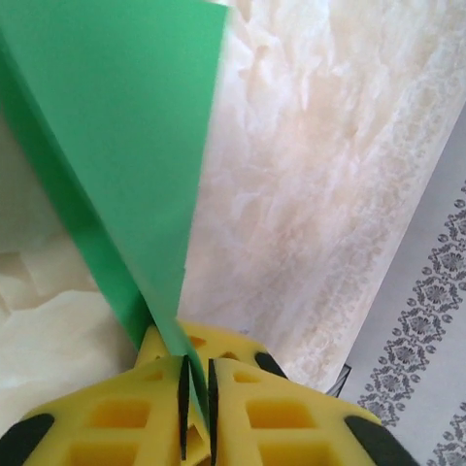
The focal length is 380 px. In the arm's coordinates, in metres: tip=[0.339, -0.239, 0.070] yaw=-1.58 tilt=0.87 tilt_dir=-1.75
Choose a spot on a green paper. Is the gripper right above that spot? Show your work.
Green paper: at (102, 84)
Where the gripper would land: (69, 279)
Error right in the image: about 0.021 m
Error up in the image: about 0.056 m
Image right, in the arm's axes = (cos(yaw), sin(yaw)) = (cos(-1.58), sin(-1.58)) = (-0.009, -1.000)
Image up, in the arm's axes = (-sin(yaw), cos(yaw)) = (1.000, -0.009)
Move = error right * image right + error up * image up = 0.021 * (-0.009, -1.000) + 0.056 * (1.000, -0.009) = (0.056, -0.022) m
New position = tip + move = (0.339, -0.239) + (0.056, -0.022) = (0.395, -0.261) m
Length of the move = sqrt(0.056^2 + (-0.022)^2) = 0.060 m
Lined up (within 0.02 m)? 0.060 >= 0.02, so no
